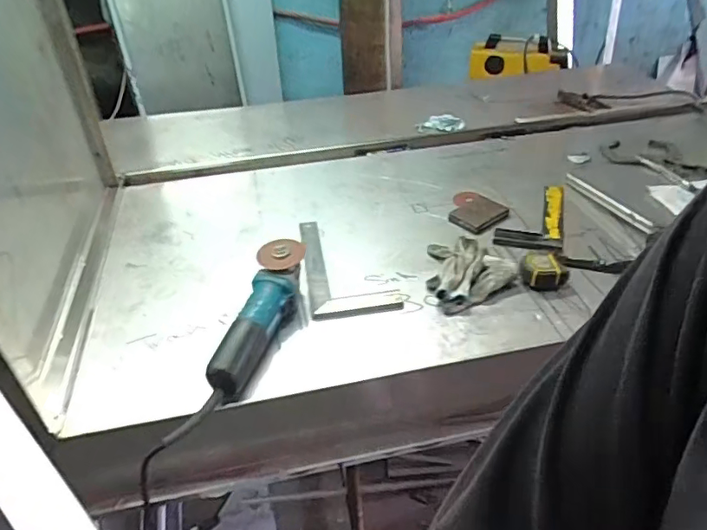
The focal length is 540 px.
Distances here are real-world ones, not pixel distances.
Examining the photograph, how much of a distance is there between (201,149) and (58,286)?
2.361 feet

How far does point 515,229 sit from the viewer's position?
40.46 inches

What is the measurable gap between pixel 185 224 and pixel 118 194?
0.222m

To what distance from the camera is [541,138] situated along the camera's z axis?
131.3 centimetres

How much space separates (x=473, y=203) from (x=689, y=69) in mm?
1158

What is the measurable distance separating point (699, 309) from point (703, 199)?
46mm

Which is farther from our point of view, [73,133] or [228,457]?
[73,133]

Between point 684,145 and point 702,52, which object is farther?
point 702,52

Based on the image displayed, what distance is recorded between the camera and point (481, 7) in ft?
5.849

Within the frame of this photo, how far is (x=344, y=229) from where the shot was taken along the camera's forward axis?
1064 millimetres

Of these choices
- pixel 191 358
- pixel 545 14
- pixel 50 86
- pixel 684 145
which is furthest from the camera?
pixel 545 14

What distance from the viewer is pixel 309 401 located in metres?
0.790

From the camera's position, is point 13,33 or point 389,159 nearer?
point 13,33

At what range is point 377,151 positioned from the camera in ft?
4.265

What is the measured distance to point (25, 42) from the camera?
37.38 inches

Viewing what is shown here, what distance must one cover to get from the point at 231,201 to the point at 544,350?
0.696 metres

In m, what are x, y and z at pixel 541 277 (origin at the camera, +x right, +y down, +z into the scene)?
(0.308, 0.021, 0.878)

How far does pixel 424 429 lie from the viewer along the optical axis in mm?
878

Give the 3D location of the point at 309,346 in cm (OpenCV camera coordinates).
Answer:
(-6.7, 12.6, 82.6)

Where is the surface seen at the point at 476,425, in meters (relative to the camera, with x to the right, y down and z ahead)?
(0.201, 0.262, 0.876)

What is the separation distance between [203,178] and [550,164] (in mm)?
803

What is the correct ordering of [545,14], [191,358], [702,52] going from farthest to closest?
[545,14] → [702,52] → [191,358]

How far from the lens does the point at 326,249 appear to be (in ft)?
3.342
